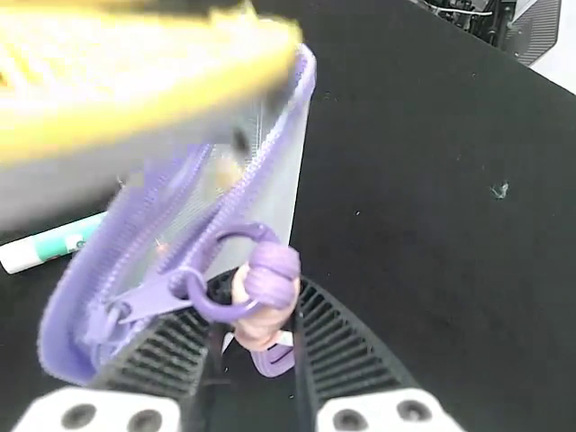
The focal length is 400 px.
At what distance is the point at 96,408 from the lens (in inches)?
2.93

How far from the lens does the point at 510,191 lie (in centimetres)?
42.2

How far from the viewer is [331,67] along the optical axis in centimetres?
41.6

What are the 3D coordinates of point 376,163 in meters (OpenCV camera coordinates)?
(0.078, -0.052, 0.395)

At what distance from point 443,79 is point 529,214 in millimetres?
171

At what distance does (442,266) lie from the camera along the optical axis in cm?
37.7

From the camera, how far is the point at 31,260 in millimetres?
284

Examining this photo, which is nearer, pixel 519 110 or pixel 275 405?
pixel 275 405

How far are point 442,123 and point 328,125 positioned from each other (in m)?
0.129

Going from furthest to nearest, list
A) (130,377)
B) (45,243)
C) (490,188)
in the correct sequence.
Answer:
(490,188)
(45,243)
(130,377)

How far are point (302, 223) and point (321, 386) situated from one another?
269mm

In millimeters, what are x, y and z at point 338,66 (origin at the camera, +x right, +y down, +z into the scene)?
(44, -155, 419)

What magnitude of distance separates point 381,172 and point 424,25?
0.658ft

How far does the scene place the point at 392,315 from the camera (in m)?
0.350

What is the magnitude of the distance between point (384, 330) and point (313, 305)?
25.1cm

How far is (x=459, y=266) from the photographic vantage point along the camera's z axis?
0.381m

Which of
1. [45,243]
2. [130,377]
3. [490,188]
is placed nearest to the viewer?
[130,377]

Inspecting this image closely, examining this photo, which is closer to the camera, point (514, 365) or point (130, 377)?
point (130, 377)

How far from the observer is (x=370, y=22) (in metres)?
0.447

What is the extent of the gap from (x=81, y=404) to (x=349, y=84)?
39.2cm

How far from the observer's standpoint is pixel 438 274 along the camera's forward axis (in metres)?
0.373

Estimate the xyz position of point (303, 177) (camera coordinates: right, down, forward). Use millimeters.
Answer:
(7, -35, 370)

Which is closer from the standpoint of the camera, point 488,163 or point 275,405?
point 275,405
